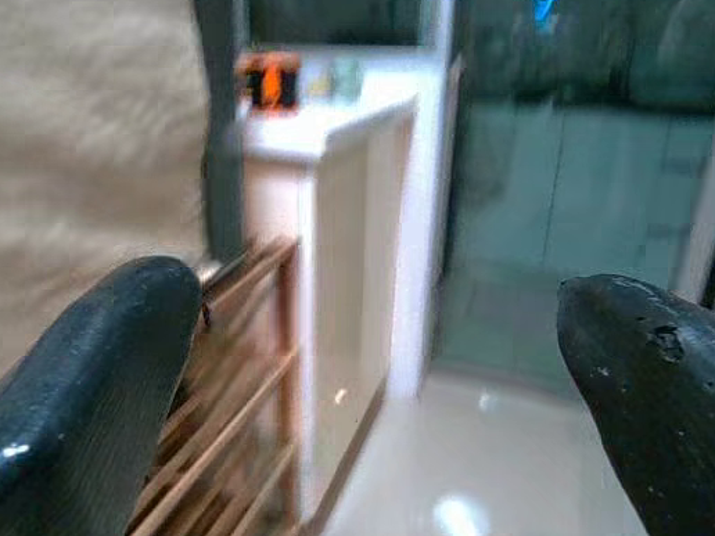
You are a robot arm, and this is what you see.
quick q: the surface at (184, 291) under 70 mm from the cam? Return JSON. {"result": false}
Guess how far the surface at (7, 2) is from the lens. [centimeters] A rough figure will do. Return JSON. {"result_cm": 34}
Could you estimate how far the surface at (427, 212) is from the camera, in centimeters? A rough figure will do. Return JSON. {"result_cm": 122}
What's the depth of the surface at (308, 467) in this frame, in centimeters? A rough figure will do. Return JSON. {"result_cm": 93}
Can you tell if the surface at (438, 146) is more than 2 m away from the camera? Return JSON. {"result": false}
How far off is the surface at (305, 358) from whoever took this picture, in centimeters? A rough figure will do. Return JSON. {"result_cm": 87}
